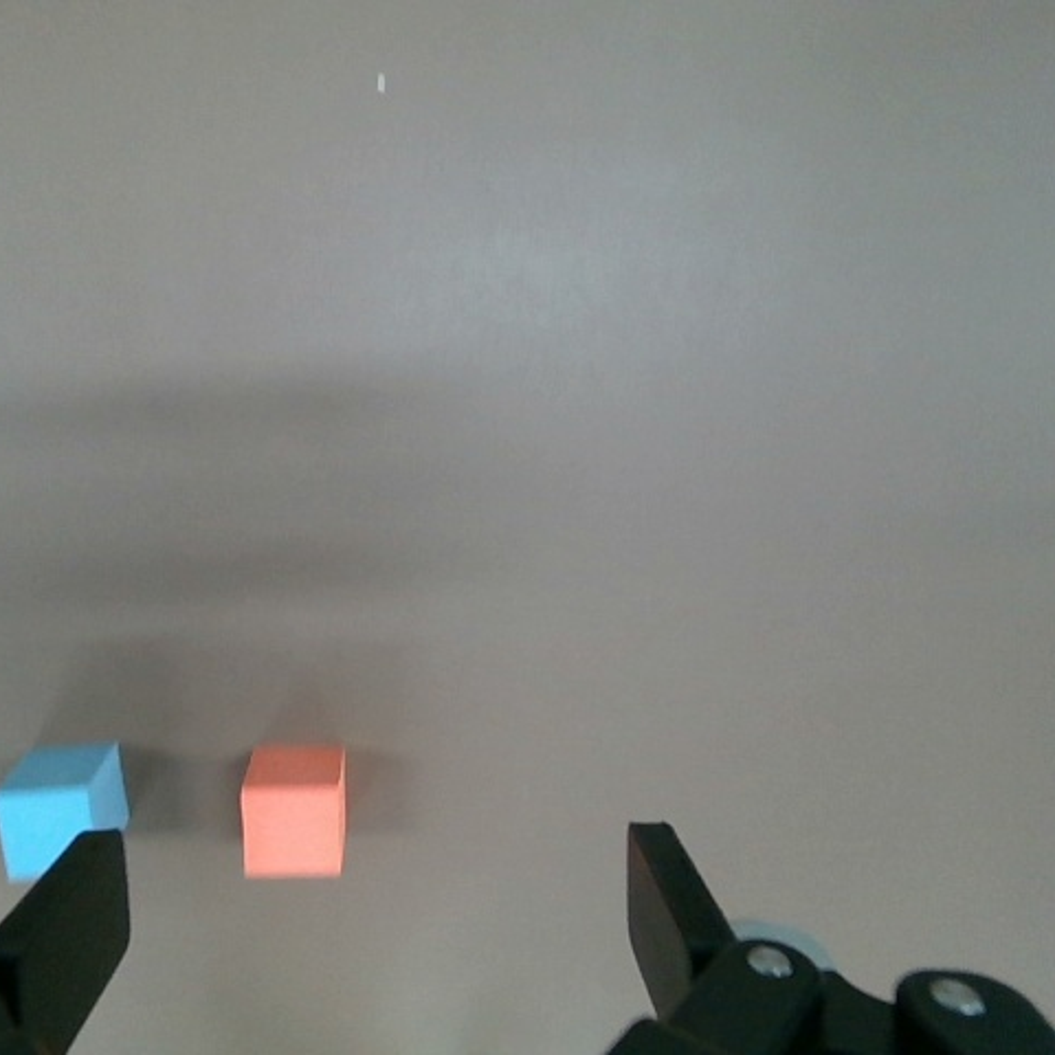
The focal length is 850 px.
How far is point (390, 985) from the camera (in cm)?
63.5
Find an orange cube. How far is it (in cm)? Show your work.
Pixel: (293, 812)
Edges: (293, 746), (293, 878)
Size in the image = 878 - 746 = 132 px
True size ≈ 8.4 cm
Depth = focal length * true size / size in the image = 850 * 8.4 / 132 = 54.1 cm
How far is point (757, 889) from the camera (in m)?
0.627
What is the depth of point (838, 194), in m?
0.516
